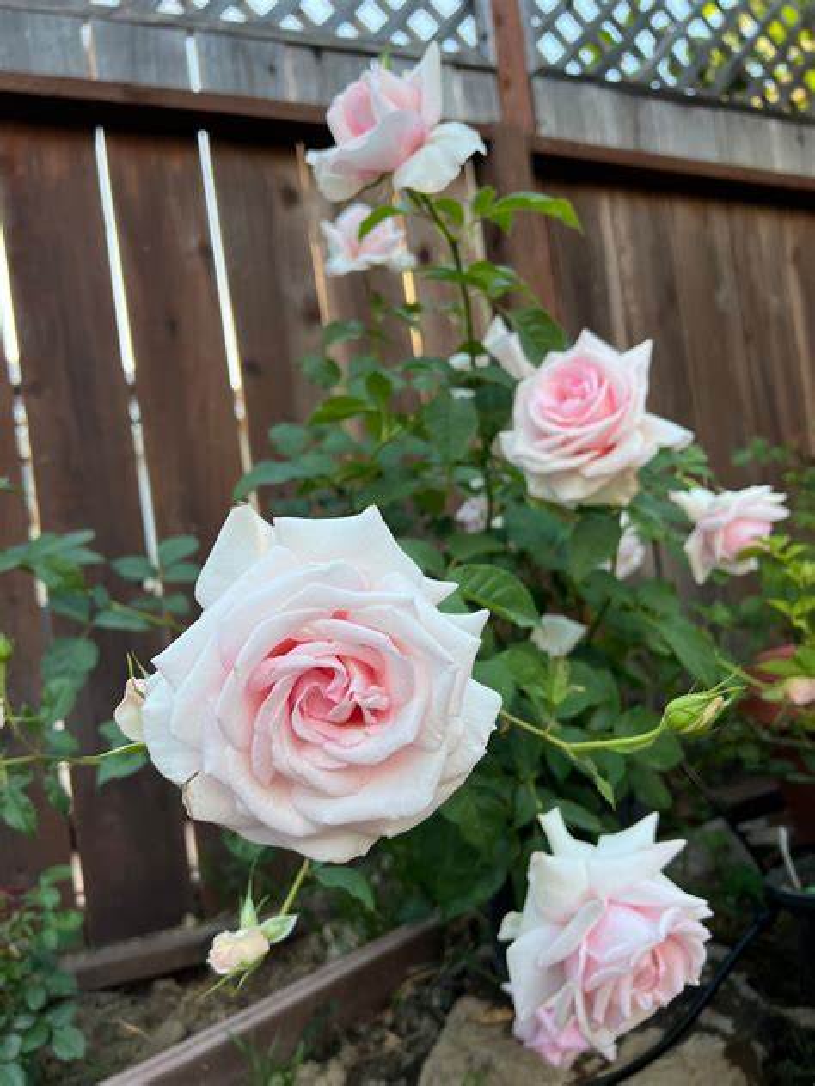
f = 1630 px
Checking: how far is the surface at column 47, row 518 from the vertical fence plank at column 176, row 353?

0.35 m

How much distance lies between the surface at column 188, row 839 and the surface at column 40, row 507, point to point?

0.58 m

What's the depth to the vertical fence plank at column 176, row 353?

2.67 m

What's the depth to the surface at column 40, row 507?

2.53 m

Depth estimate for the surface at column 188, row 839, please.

2.61 m

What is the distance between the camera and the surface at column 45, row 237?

2.57 m

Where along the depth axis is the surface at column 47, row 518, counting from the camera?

2.53 m

